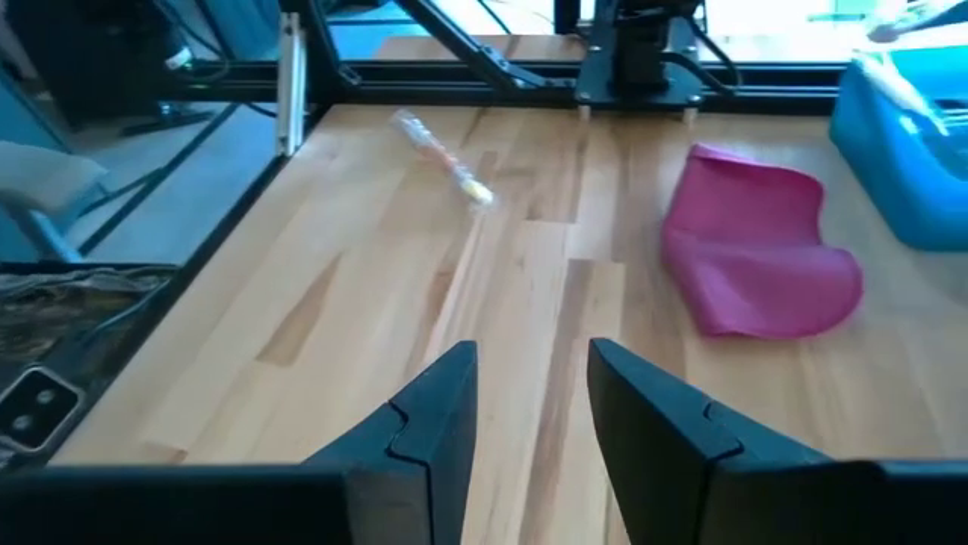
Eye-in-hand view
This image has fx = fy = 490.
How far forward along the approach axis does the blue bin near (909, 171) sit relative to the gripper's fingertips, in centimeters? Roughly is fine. 26 cm
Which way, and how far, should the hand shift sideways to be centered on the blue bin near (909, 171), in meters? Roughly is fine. 0.29 m right
